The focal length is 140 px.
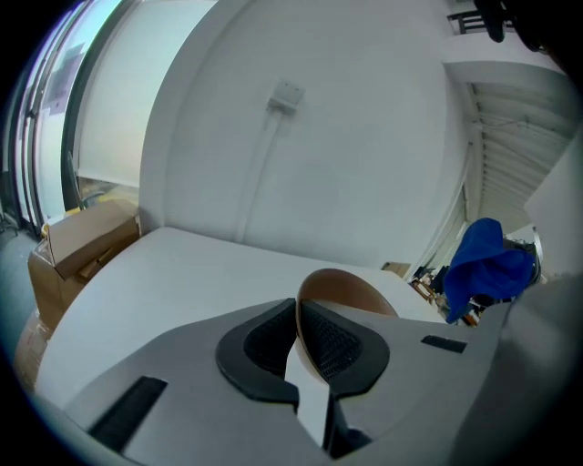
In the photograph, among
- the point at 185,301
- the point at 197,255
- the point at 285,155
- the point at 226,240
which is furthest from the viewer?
the point at 226,240

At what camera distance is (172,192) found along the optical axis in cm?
33.5

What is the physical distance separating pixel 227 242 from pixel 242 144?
32.1 cm

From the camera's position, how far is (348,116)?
15.28 inches

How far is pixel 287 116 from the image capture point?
349 mm

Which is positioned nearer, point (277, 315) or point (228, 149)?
point (277, 315)

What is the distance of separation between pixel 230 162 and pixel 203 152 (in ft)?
0.274

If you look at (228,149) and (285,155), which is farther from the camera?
(285,155)

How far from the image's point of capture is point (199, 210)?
0.393 metres

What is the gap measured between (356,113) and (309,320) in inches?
24.48

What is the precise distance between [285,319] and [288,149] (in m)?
0.448

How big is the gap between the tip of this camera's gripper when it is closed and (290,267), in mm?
361

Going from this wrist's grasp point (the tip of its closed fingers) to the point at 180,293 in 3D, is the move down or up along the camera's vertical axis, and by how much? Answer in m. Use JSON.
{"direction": "down", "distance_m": 0.080}

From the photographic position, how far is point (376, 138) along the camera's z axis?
45.6cm

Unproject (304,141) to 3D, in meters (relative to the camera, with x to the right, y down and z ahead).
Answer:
(0.033, -0.291, 0.400)

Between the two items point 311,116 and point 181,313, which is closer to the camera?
point 181,313

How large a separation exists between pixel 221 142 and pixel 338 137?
0.382m

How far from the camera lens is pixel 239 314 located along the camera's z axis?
76mm

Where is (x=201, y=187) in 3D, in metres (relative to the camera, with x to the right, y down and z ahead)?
(-0.283, -0.135, 0.364)

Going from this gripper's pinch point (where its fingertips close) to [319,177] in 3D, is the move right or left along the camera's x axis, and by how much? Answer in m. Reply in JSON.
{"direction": "right", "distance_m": 0.081}

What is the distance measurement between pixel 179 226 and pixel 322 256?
593 millimetres

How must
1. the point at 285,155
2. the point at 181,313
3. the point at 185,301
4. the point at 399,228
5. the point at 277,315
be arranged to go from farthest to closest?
the point at 399,228, the point at 285,155, the point at 185,301, the point at 181,313, the point at 277,315

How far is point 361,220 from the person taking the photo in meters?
0.624

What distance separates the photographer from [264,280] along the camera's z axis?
0.365 m

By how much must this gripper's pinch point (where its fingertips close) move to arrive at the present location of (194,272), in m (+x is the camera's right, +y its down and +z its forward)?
(-0.257, 0.050, 0.182)

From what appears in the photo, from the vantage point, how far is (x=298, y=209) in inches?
19.83

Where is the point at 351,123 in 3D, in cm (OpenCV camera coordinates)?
(20.5, -39.2, 40.4)
